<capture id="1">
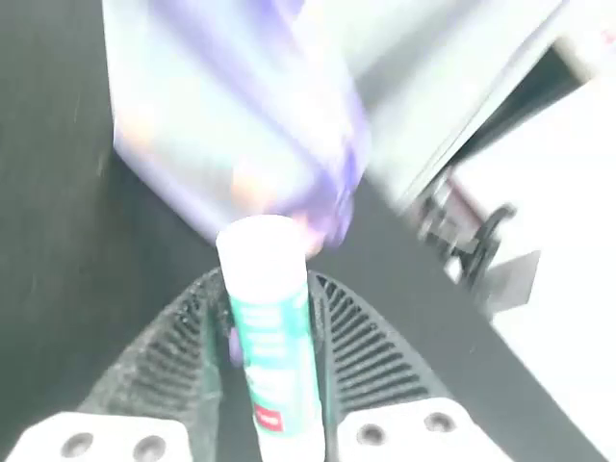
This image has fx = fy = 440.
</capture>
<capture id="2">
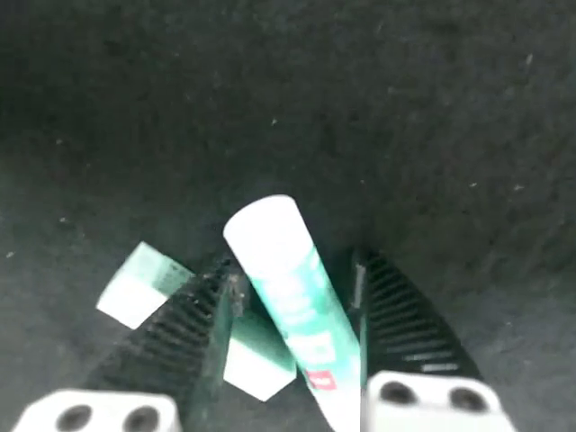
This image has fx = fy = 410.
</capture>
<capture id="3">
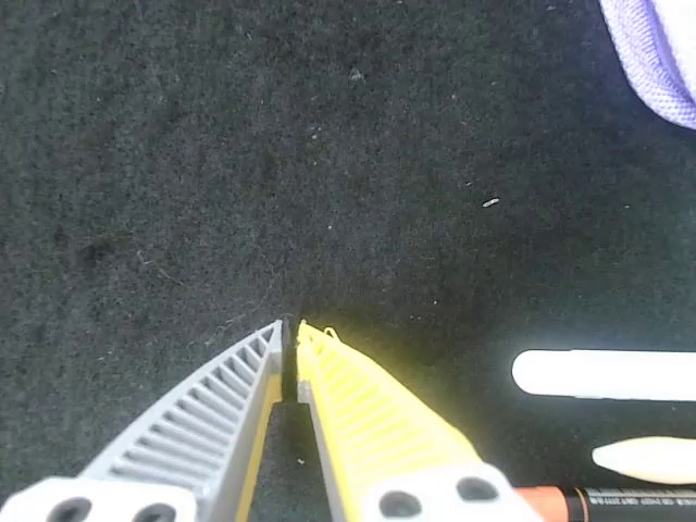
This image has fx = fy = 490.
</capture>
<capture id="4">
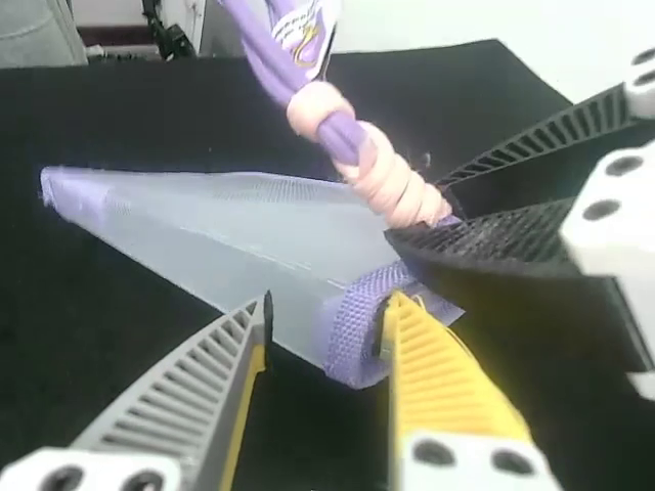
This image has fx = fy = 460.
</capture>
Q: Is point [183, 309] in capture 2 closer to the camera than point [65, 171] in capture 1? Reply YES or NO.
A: YES
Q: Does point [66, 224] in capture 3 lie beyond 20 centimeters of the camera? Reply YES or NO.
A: NO
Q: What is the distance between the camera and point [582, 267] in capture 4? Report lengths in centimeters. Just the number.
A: 6.8
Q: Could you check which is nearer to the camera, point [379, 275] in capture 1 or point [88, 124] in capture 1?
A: point [88, 124] in capture 1
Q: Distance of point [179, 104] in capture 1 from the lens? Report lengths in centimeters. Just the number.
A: 20.0
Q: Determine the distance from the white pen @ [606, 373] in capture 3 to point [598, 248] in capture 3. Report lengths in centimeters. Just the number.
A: 3.4
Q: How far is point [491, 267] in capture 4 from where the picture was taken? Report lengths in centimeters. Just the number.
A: 8.8
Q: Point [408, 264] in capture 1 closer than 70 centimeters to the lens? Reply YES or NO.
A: YES
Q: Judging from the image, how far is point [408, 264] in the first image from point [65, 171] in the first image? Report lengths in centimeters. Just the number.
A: 31.2
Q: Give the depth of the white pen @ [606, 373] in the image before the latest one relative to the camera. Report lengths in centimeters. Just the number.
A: 13.3
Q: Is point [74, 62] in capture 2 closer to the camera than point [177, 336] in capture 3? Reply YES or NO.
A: YES
